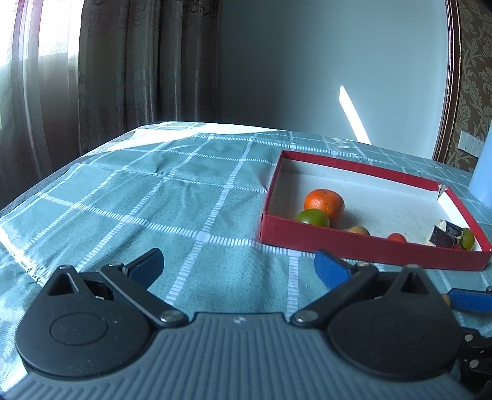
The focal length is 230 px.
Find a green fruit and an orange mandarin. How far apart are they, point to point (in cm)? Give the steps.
Green fruit: pixel (311, 218), depth ≈ 20.4 cm
Orange mandarin: pixel (324, 201), depth ≈ 22.8 cm
Offset across the image ≈ 2.6 cm
Depth offset = 22.8 − 20.4 = 2.4 cm
Straight-line distance = √(offset across the image² + depth offset²) = √(2.6² + 2.4²) = 3.5 cm
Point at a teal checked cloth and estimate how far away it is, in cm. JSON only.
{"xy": [153, 200], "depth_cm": 26.9}
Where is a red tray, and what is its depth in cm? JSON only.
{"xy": [353, 243], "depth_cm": 18.5}
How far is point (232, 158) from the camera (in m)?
0.40
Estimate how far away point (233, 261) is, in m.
0.19
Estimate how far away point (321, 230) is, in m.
0.19
